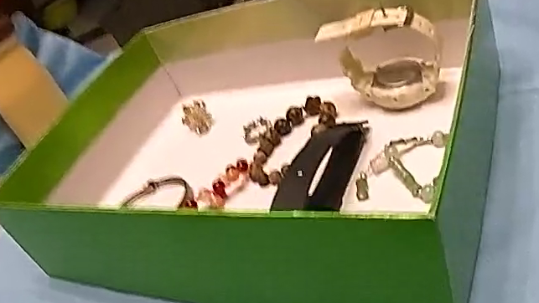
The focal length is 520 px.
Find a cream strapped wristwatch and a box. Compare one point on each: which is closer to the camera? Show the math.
Cream strapped wristwatch: at (406, 80), depth ≈ 29.9 cm
Box: at (391, 261), depth ≈ 16.8 cm
Comparison: 16.8 < 29.9
Answer: box
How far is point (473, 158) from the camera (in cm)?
19.9
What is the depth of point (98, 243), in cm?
25.3
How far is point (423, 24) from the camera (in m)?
0.280
